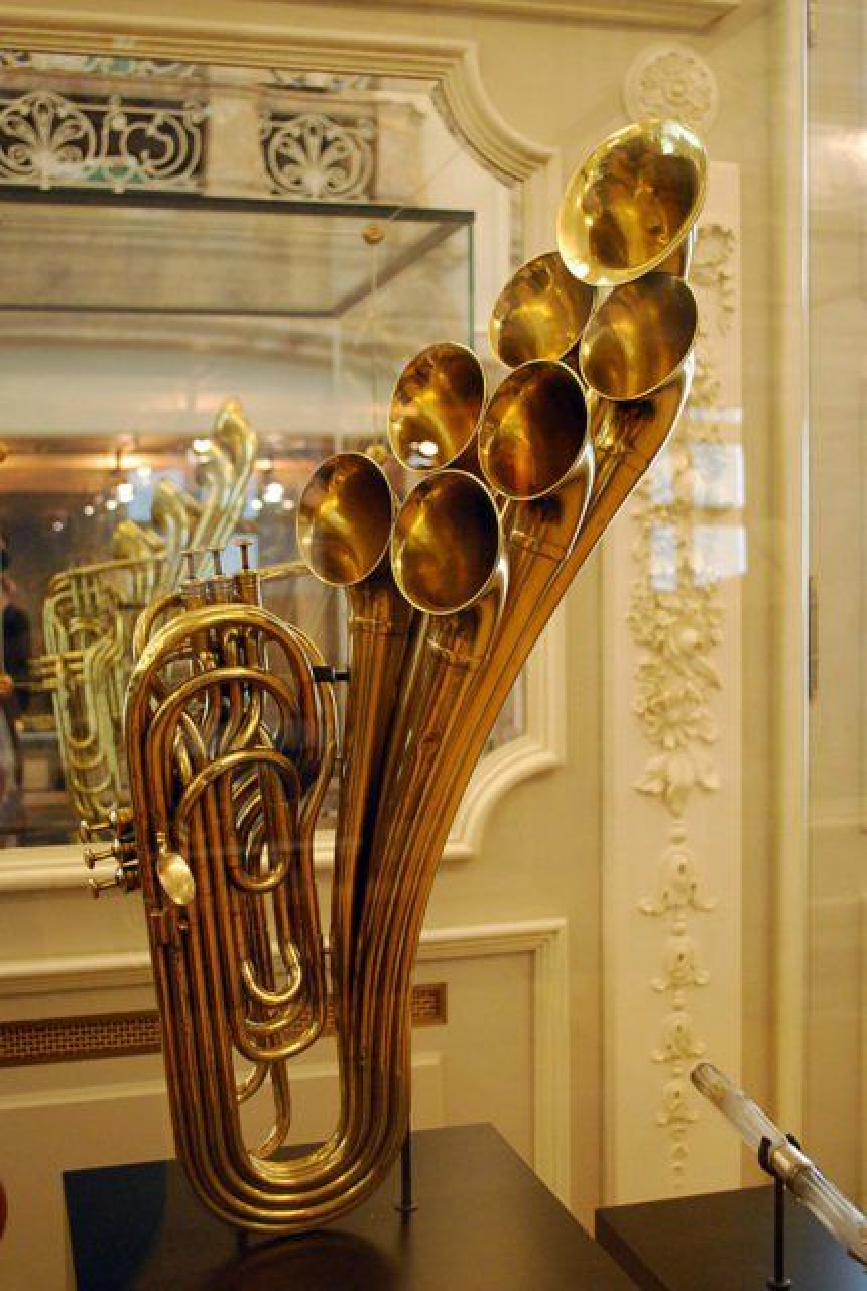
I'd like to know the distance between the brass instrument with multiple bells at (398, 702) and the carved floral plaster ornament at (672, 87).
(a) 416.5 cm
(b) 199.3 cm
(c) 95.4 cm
(c)
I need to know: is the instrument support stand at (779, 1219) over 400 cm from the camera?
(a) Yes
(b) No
(b)
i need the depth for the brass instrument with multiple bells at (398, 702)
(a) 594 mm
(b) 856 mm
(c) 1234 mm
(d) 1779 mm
(d)
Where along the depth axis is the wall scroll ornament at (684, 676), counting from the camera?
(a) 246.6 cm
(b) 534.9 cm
(a)
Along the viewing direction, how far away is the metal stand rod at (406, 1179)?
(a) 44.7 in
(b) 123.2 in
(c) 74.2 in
(c)
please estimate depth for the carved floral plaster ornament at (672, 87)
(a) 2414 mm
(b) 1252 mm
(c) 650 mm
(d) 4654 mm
(a)
